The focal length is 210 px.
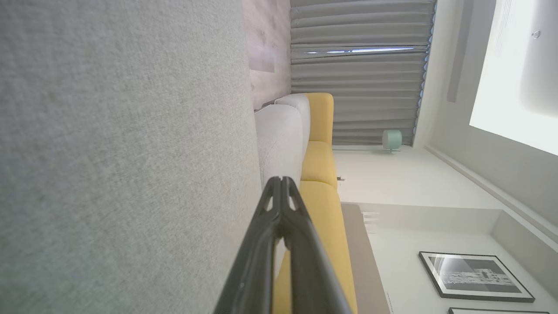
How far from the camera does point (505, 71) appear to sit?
2.15m

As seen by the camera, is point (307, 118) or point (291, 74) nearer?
point (307, 118)

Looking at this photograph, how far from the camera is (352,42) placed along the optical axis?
314.4 cm

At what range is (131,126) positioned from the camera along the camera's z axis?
13.0cm

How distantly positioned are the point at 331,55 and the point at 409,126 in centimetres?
171.3

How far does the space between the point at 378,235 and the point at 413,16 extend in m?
3.07

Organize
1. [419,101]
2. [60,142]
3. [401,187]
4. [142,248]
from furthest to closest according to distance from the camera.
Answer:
[419,101] → [401,187] → [142,248] → [60,142]

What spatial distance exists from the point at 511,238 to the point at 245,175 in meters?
2.47

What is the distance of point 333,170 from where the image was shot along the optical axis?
2032mm

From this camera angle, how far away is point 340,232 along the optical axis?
3.998 feet

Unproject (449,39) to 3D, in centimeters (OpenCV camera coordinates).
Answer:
(239.8, -178.3, 287.3)

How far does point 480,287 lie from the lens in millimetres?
1375

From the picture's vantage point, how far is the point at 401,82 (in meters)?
3.22

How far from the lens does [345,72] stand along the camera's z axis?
10.834ft

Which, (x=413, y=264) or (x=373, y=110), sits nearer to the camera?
(x=413, y=264)

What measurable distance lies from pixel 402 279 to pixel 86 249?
189.9cm

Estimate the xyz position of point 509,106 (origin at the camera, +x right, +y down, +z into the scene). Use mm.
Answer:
(2421, -626, 2100)

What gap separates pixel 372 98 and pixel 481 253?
247.4 cm

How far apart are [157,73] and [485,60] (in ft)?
11.18

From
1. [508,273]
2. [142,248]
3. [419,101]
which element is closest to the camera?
[142,248]

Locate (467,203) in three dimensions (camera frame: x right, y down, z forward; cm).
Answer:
(174.6, 34.1, 190.2)

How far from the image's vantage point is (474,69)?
2.49m

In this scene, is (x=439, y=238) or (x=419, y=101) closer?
(x=439, y=238)
